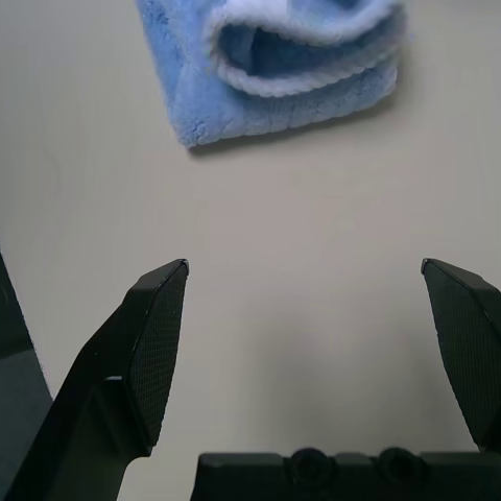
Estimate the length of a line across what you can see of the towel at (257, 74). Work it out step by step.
Real span ≈ 13.1 cm
Opposite edges: (158, 74), (396, 74)
Span in pixels = 396 − 158 = 238 px
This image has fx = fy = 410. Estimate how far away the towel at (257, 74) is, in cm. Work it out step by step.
Distance = focal length × real span / span in pixels = 410 × 13.1 / 238 = 22.6 cm
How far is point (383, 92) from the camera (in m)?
0.223
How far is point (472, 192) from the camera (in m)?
0.230
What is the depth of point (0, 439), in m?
0.907
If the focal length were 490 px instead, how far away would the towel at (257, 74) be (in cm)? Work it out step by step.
Distance = focal length × real span / span in pixels = 490 × 13.1 / 238 = 27.0 cm
